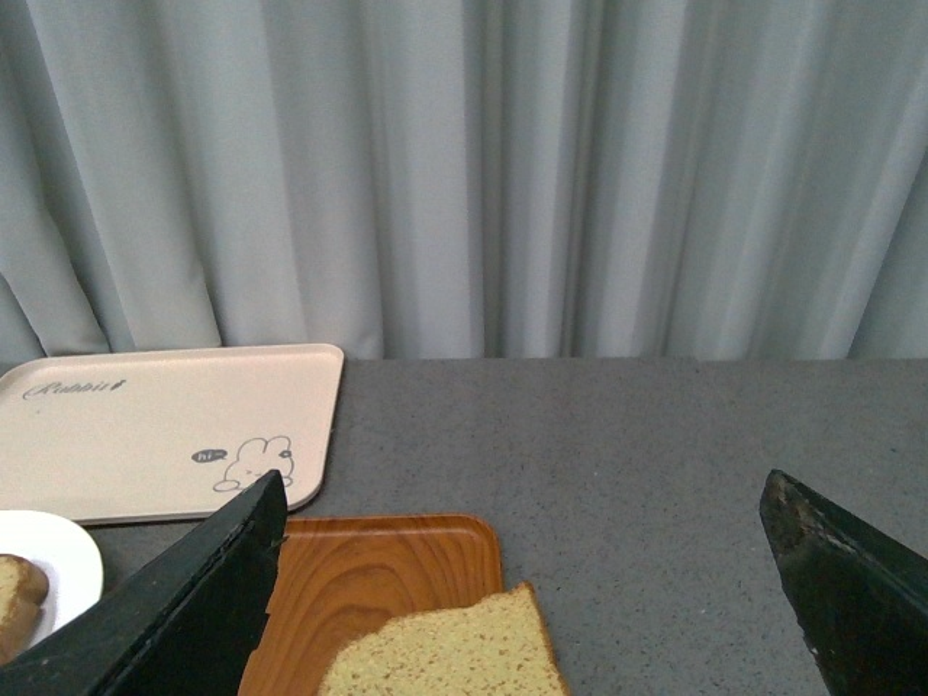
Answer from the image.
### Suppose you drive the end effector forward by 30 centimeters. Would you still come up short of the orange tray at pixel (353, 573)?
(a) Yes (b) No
b

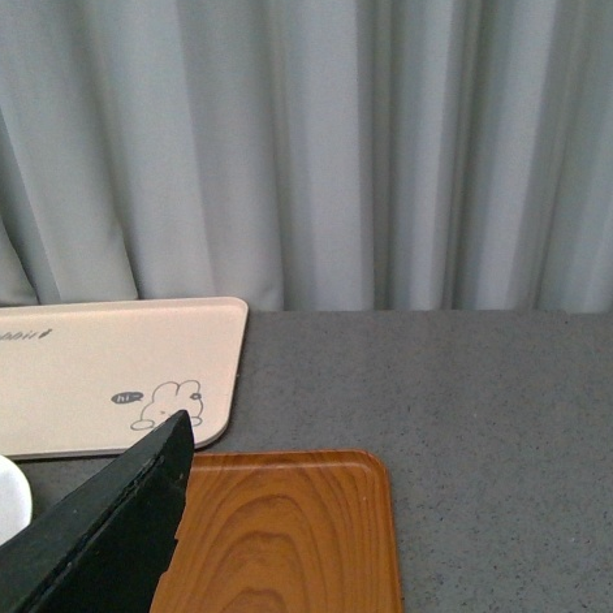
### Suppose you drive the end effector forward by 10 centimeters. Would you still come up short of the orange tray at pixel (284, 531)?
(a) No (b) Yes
b

